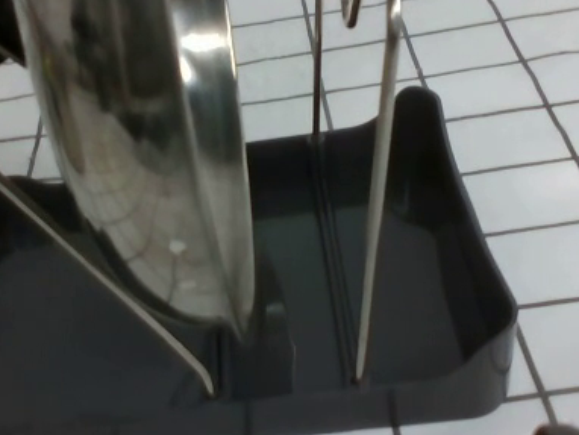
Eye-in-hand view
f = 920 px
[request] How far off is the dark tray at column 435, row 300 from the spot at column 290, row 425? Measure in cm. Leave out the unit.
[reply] 8.4
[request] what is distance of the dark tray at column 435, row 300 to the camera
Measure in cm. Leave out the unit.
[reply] 36.2
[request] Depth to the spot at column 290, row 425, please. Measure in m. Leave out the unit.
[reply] 0.313
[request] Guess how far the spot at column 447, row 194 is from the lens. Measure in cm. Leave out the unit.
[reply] 39.9
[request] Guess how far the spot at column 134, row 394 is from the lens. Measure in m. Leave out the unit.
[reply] 0.337
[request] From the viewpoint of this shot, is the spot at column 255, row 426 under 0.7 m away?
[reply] Yes.
